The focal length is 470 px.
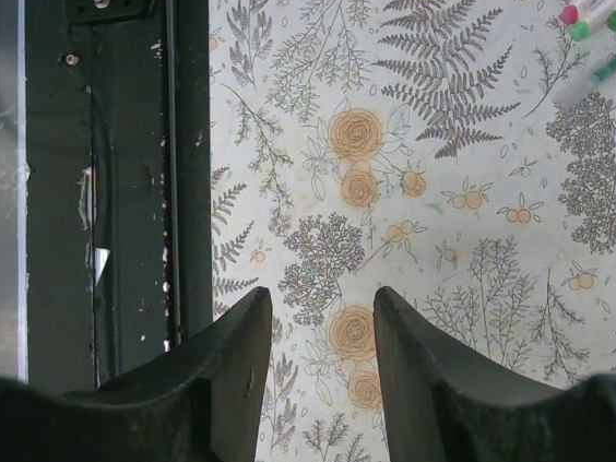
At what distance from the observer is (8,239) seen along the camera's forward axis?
394mm

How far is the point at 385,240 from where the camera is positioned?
345 mm

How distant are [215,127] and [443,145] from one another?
175 millimetres

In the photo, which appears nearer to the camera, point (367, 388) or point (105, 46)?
point (367, 388)

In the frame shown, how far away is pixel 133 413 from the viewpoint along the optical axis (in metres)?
0.04

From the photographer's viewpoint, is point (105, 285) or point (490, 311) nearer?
point (490, 311)

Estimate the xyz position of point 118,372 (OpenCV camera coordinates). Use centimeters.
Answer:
(-14.8, 11.1, 37.1)

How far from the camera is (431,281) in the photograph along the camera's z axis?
0.34m

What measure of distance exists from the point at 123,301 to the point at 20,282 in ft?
0.30

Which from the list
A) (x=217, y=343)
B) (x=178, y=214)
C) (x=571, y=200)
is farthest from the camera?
(x=178, y=214)

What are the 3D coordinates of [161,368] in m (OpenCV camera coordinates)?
(-0.026, 0.024, 0.084)

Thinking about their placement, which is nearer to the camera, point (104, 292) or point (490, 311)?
point (490, 311)

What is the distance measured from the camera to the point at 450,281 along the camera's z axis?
33.4 centimetres

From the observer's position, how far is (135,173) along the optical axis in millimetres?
383

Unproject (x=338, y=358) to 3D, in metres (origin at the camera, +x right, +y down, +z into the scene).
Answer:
(0.022, 0.094, 0.343)

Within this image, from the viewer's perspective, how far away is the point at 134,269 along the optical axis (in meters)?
0.38

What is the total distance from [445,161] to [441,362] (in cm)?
27.9

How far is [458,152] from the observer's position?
0.34 meters

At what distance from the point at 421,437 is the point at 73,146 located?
1.276 feet

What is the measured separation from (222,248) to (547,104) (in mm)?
261

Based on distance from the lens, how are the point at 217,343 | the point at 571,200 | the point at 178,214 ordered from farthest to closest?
the point at 178,214 > the point at 571,200 > the point at 217,343

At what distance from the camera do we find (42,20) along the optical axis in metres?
0.41
